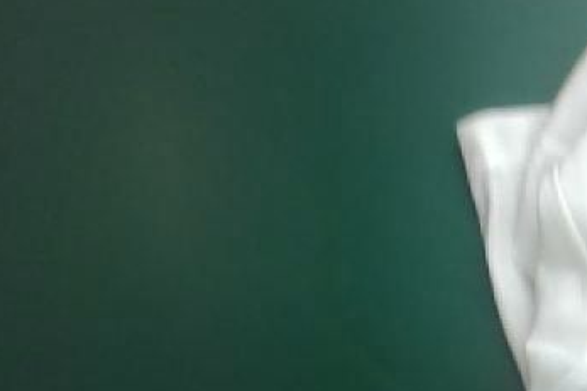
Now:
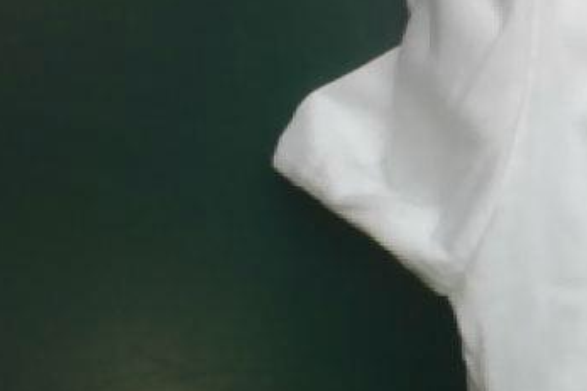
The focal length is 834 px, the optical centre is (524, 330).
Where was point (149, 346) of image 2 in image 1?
out of view
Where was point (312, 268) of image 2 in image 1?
out of view
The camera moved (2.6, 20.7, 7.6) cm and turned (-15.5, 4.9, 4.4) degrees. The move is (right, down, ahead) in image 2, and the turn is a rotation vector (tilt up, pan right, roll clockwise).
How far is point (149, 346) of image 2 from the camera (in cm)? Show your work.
Same point in image 1: out of view, so can't triangulate
Estimated depth ~ 22.8 cm
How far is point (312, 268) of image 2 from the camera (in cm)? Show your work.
Same point in image 1: out of view, so can't triangulate
Estimated depth ~ 22.6 cm
